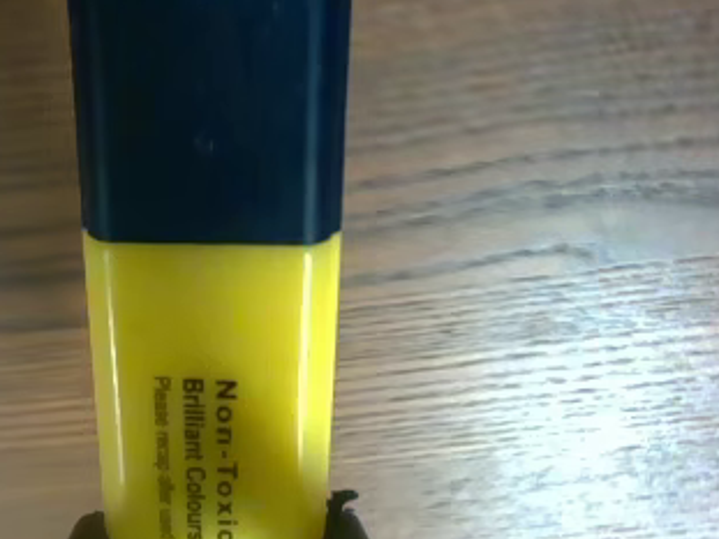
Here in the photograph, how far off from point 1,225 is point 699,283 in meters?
0.13

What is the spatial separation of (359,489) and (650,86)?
0.10m

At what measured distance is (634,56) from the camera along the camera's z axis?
13.5cm

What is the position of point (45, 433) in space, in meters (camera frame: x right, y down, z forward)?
(-0.065, 0.034, 0.148)

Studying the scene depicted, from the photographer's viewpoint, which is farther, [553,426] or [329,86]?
[553,426]

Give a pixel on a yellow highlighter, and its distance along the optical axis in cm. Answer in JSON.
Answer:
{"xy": [209, 371], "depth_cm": 7.1}

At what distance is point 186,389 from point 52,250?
7.5 centimetres

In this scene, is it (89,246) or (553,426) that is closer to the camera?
(89,246)

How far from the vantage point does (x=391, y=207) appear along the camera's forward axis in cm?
13.9

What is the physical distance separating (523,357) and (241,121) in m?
0.11

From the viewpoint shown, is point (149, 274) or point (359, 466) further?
point (359, 466)

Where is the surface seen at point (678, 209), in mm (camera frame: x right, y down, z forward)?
(57, -11, 148)

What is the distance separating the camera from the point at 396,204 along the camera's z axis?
13.9 cm

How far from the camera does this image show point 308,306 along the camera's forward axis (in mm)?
70

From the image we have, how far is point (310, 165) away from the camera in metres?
0.07

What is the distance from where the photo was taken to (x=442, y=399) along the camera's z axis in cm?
15.8

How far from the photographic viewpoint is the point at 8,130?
12.2cm

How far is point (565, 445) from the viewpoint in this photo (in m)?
0.17
